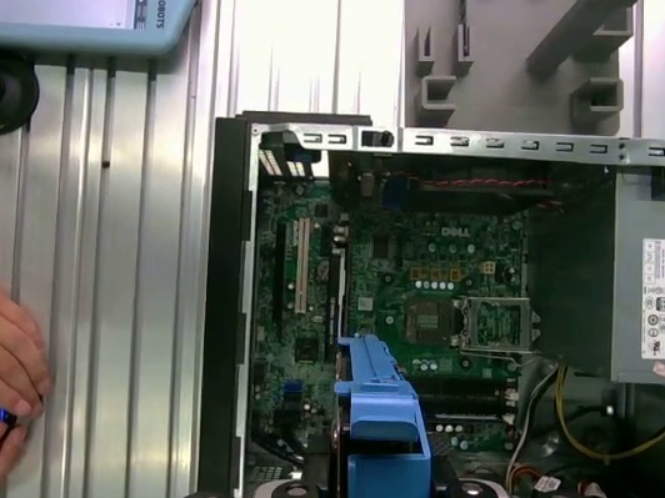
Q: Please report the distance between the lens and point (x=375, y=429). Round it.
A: About 13 centimetres
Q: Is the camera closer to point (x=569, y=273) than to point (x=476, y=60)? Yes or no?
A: Yes
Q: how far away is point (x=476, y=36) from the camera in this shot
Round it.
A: About 48 centimetres
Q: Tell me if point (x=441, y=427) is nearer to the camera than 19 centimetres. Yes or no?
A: No
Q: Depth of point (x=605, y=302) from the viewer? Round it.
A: About 32 centimetres
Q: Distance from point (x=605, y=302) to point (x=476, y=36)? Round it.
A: About 29 centimetres
